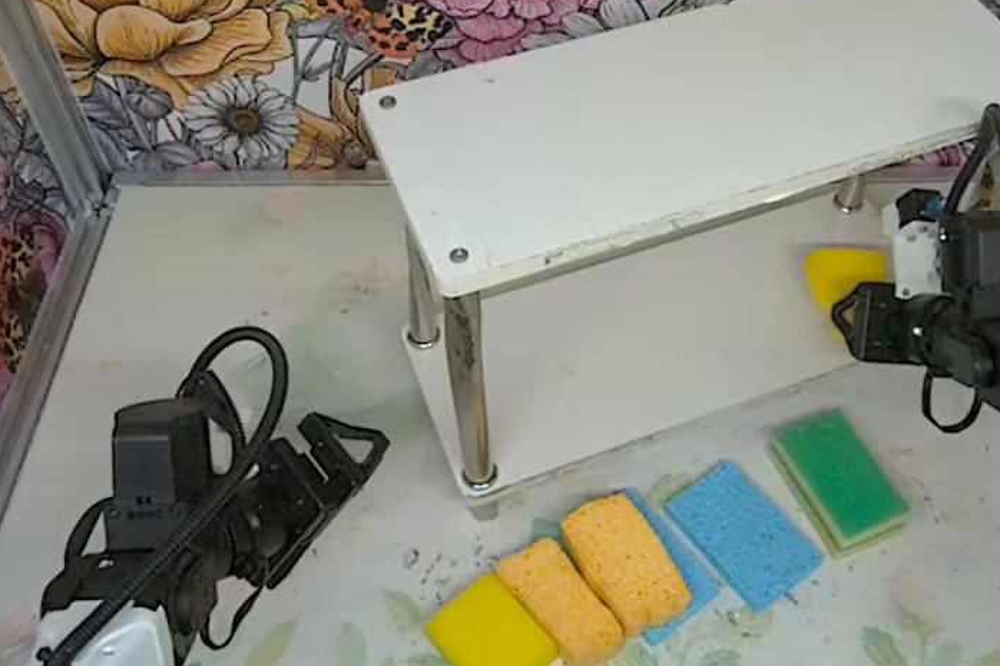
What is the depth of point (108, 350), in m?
1.098
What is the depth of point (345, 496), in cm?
77.1
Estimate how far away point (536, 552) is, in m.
0.918
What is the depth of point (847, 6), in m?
0.901
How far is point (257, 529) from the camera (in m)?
0.740
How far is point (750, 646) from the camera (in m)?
0.896
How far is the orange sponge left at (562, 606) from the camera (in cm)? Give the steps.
Edges: (520, 548), (603, 664)
True size ~ 11.5 cm
Apparent size = sqrt((603 - 520)**2 + (664 - 548)**2) = 143 px
Focal length ~ 1090 px
Depth = focal length * true size / apparent size = 1090 * 11.5 / 143 = 87.7 cm
